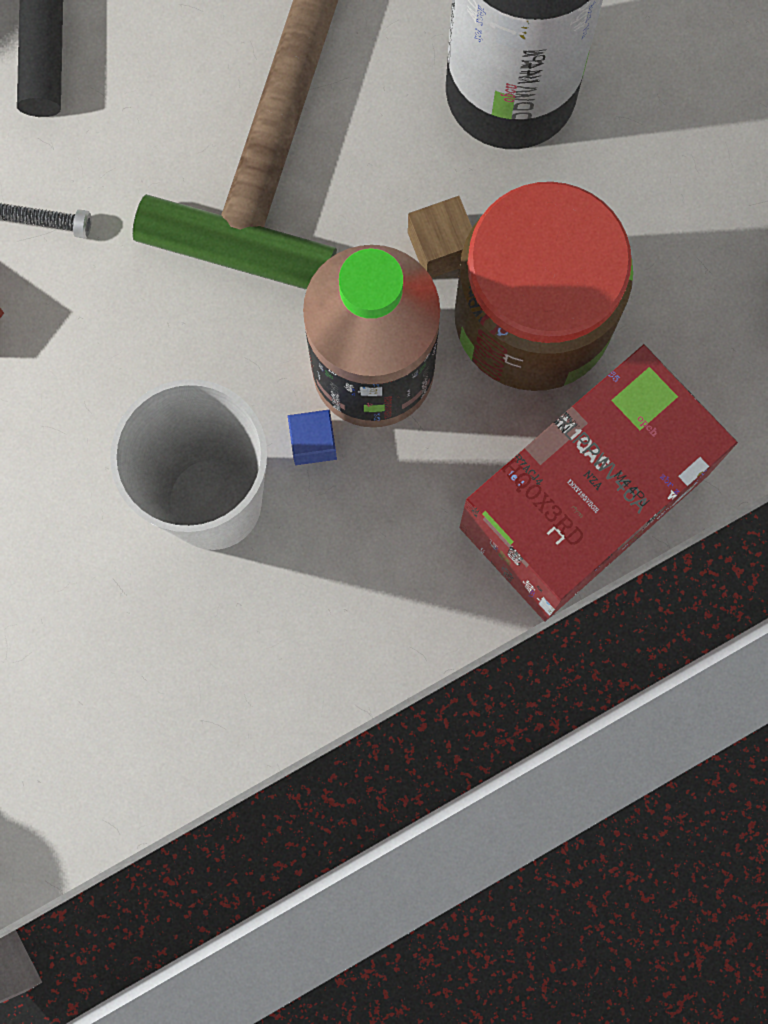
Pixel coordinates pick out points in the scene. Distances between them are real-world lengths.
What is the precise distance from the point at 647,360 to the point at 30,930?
3.690 feet

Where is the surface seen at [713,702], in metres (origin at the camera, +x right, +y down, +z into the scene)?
(0.086, 0.050, 0.421)

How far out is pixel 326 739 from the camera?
85.8cm

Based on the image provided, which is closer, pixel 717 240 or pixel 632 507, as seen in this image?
pixel 632 507

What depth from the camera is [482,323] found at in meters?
0.822

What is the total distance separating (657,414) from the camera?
810 millimetres

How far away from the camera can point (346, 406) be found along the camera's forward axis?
0.859 m

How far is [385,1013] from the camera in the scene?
1667mm

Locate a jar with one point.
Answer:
(542,285)

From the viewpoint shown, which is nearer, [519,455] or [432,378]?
[519,455]

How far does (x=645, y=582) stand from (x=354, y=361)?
102.4 centimetres

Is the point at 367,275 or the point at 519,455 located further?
the point at 519,455

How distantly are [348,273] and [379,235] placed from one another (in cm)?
16.6

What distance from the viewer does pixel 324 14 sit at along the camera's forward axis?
0.916 meters

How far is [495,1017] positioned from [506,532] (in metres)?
1.008

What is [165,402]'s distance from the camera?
2.598 ft

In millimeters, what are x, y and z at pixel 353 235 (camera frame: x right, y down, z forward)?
(-17, -156, 913)

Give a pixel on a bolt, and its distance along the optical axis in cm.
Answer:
(49, 218), 90.3 cm

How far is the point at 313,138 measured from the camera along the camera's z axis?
0.924 m
